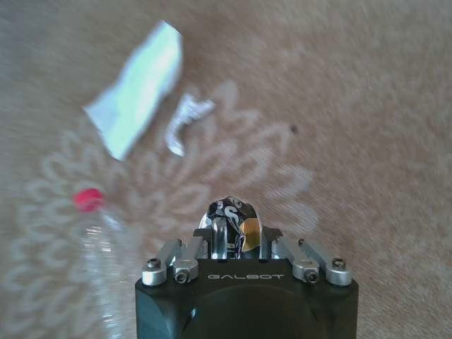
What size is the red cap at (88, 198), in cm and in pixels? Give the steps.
Actual size ≈ 2.9 cm
Opposite edges: (85, 189), (92, 211)
Size in the image = sqrt((92 - 85)^2 + (211 - 189)^2) = 23 px
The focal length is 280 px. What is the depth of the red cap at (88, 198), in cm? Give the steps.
Distance = focal length * actual size / size in the image = 280 * 2.9 / 23 = 35.3 cm
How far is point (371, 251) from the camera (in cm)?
26.3
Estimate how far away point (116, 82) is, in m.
0.427
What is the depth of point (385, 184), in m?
0.274
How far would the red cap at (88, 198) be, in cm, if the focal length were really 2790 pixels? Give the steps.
Distance = focal length * actual size / size in the image = 2790 * 2.9 / 23 = 351.8 cm
